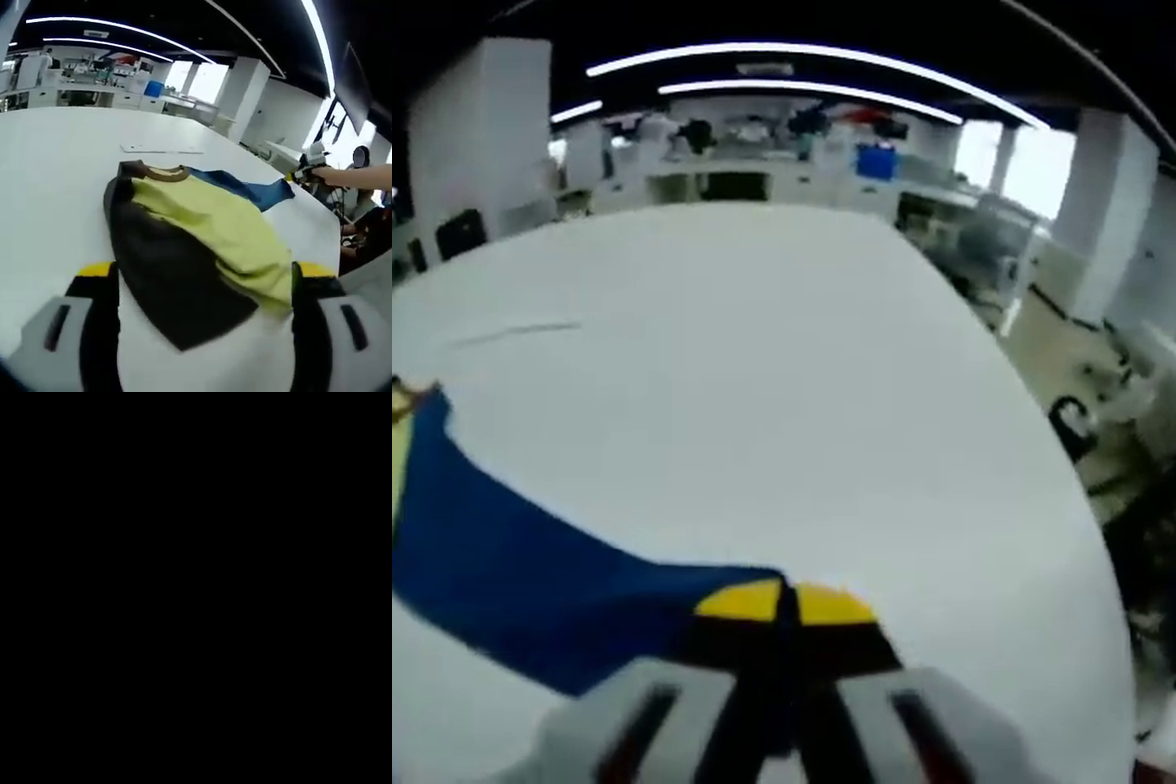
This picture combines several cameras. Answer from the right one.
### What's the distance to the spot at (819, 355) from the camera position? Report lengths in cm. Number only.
28.9

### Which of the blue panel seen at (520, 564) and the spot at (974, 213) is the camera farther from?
spot at (974, 213)

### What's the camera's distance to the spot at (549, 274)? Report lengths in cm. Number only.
43.4

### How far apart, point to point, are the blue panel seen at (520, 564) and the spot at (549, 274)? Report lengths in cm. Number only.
48.6

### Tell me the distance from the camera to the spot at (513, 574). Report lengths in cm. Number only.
11.3

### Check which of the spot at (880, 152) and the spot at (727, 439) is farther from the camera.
spot at (880, 152)

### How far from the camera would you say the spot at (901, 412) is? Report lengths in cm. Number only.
24.4

